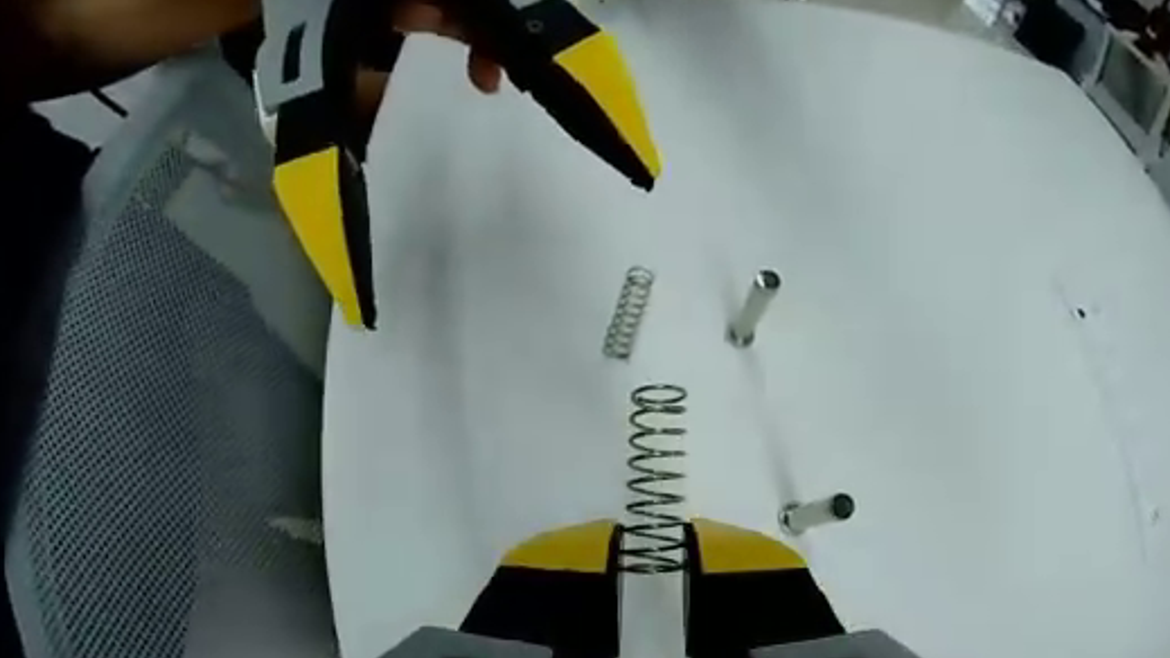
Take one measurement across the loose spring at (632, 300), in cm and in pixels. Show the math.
Actual span ~ 5.5 cm
Endpoints: (614, 357), (644, 267)
Span in pixels = sqrt((644 - 614)**2 + (357 - 267)**2) = 95 px
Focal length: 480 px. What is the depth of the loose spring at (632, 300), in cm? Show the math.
Depth = focal length * actual span / span in pixels = 480 * 5.5 / 95 = 27.8 cm
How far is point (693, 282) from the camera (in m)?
0.281
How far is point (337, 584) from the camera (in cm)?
18.2
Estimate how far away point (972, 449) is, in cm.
23.5
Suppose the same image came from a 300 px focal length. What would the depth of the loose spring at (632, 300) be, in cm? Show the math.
Depth = focal length * actual span / span in pixels = 300 * 5.5 / 95 = 17.4 cm
